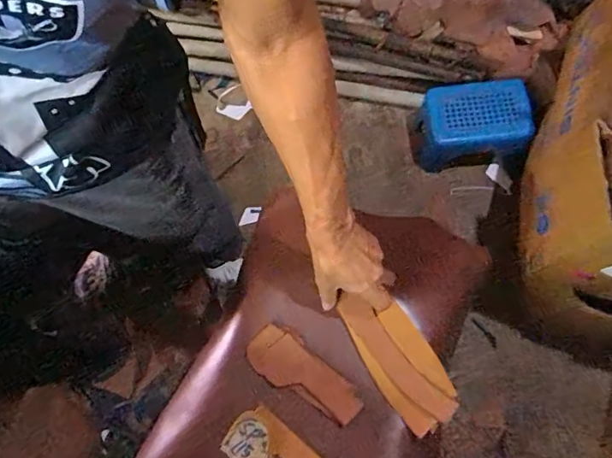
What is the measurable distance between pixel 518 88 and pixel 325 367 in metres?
0.950

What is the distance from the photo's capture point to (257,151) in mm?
1321

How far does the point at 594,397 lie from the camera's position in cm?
106.5

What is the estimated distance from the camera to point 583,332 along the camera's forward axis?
109.1 centimetres

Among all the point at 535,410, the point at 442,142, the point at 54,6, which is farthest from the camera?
the point at 442,142

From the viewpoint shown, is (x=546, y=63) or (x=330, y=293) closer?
(x=330, y=293)

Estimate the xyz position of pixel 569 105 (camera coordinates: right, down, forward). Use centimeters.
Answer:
(55.4, -26.0, 100.2)

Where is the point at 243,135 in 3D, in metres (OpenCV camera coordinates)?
(-0.182, -0.273, 1.387)

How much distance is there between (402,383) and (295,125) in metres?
0.357

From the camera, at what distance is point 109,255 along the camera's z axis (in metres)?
1.195

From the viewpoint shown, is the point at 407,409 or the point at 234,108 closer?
the point at 407,409

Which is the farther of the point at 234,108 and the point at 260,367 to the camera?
the point at 234,108

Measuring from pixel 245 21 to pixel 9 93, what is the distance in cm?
16.5

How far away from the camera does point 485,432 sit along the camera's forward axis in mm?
1180

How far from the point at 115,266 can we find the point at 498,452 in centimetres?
105.0

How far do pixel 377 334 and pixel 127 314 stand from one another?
833 millimetres

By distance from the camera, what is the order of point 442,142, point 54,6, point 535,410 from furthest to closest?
point 442,142
point 535,410
point 54,6

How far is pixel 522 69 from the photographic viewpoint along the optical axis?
4.222 ft

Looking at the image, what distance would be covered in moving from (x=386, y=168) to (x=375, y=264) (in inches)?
35.71

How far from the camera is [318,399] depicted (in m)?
0.593

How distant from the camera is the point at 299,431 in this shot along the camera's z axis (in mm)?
589

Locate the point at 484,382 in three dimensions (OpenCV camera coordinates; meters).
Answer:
(0.465, 0.400, 1.241)

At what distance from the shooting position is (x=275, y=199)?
4.289 ft
